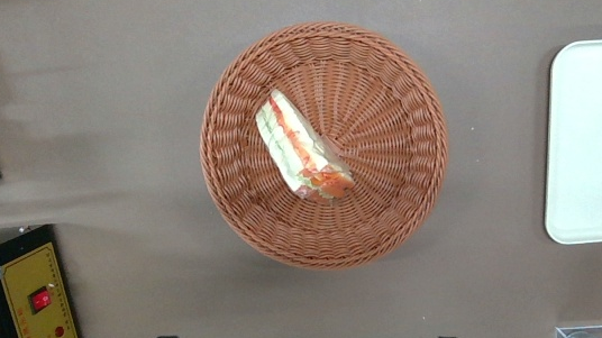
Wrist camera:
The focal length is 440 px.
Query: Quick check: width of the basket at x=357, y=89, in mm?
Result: 291 millimeters
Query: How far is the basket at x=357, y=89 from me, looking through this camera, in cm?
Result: 54.2 centimeters
